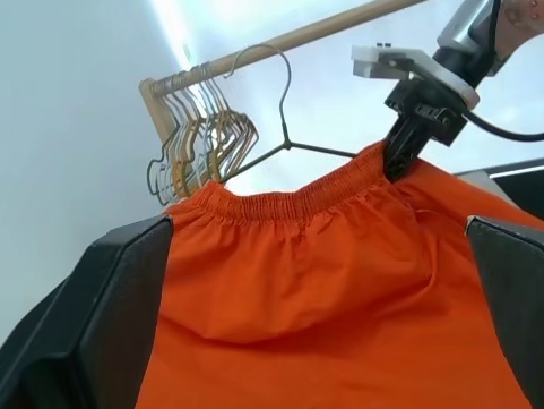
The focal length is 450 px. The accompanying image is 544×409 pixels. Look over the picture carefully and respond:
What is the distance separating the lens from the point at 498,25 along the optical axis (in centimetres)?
36.8

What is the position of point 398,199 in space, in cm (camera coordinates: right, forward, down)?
(10.9, 38.2, -0.4)

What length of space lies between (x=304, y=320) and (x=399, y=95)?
0.657ft

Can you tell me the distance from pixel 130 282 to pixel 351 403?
0.979ft

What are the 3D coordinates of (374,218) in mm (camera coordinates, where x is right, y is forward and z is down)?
(88, 380, 12)

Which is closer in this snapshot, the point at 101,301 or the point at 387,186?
the point at 101,301

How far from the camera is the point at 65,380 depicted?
6.3 centimetres

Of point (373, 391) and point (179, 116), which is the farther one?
point (179, 116)

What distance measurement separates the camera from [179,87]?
2.703 ft

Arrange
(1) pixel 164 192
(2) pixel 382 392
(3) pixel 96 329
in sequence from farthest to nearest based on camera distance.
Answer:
(1) pixel 164 192 > (2) pixel 382 392 > (3) pixel 96 329

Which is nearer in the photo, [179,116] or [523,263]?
[523,263]

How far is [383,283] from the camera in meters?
0.354

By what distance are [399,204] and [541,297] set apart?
0.308 meters

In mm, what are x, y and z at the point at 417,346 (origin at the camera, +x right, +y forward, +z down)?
(115, 347, 111)

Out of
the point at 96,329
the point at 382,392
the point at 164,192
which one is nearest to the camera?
the point at 96,329

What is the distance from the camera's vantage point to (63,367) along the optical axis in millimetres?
62

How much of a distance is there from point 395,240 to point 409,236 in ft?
0.045

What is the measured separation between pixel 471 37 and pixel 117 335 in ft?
1.308

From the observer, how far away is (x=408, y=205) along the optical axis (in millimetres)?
381

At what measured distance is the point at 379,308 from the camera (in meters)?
0.361

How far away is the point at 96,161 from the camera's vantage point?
935mm

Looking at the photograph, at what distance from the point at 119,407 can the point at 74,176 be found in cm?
88.7

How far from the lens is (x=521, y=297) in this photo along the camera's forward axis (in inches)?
3.33
